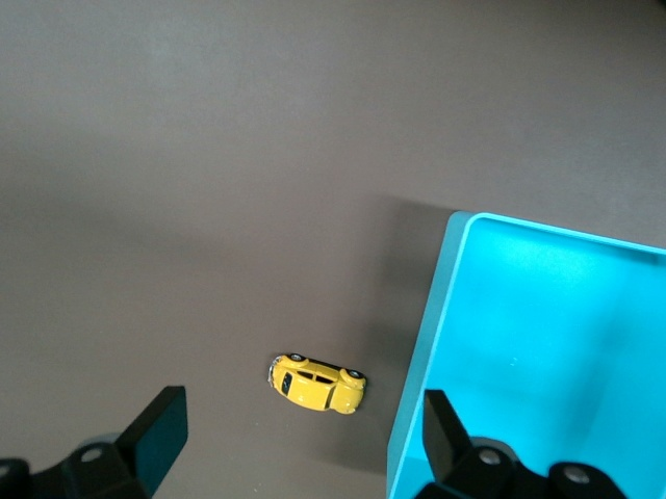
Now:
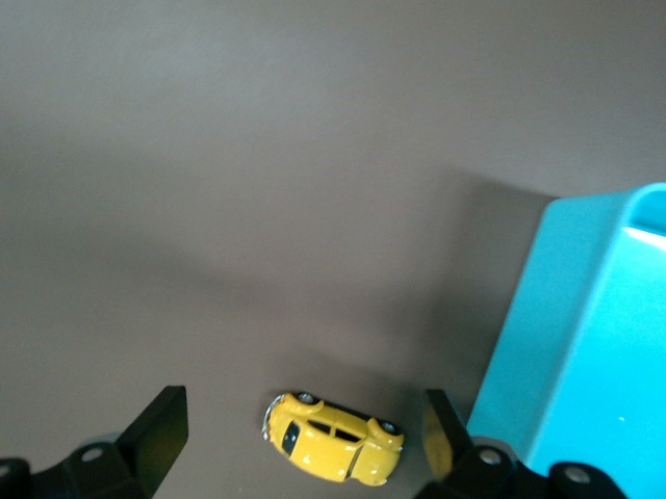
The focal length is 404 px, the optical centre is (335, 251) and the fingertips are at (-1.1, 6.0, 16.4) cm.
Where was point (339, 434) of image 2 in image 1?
[318, 379]
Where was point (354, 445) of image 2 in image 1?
[329, 385]
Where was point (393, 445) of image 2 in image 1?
[358, 385]
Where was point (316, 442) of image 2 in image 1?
[304, 385]
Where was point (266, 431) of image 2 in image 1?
[271, 381]
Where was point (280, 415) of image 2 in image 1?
[279, 369]
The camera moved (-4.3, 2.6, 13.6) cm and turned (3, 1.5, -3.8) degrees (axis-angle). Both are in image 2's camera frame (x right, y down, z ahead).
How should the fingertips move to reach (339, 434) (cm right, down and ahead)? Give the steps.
In image 1: (318, 379)
Lens distortion: small
Corrected for the turn = (318, 379) rotated by (-3, -1.5, 3.8) degrees = (298, 401)
Shift in x = 298 − 339 = -41 px
Pixels from centre = 298 − 335 = -37 px
Depth = (focal length × move right − pixels from centre × move ahead) ÷ shift = (404 × (-4.3) − (-37) × 13.6) ÷ (-41) = (-1737.2 − (-503.2)) ÷ (-41) = -1234 ÷ (-41) = 30.1 cm
Right of the camera = (x − centre x) × depth ÷ focal length = (339 − 335) × 30.1 ÷ 404 = 0.3 cm
Down from the camera = (y − centre y) × depth ÷ focal length = (434 − 251) × 30.1 ÷ 404 = 13.6 cm
From the fingertips = (right, down, depth) − fingertips = (0.3, 13.6, 30.1) − (-1.1, 6.0, 16.4) = (1.4, 7.6, 13.7) cm
Would closing now pinch that exact spot? no
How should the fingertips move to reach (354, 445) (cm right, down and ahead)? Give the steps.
In image 1: (329, 385)
Lens distortion: small
Corrected for the turn = (329, 385) rotated by (-3, -1.5, 3.8) degrees = (308, 408)
Shift in x = 308 − 354 = -46 px
Pixels from centre = 308 − 335 = -27 px
Depth = (focal length × move right − pixels from centre × move ahead) ÷ shift = (404 × (-4.3) − (-27) × 13.6) ÷ (-46) = (-1737.2 − (-367.2)) ÷ (-46) = -1370 ÷ (-46) = 29.8 cm
Right of the camera ≈ 1.4 cm
Down from the camera ≈ 14.5 cm
From the fingertips = (right, down, depth) − fingertips = (1.4, 14.5, 29.8) − (-1.1, 6.0, 16.4) = (2.5, 8.5, 13.4) cm
Would closing now pinch that exact spot? no
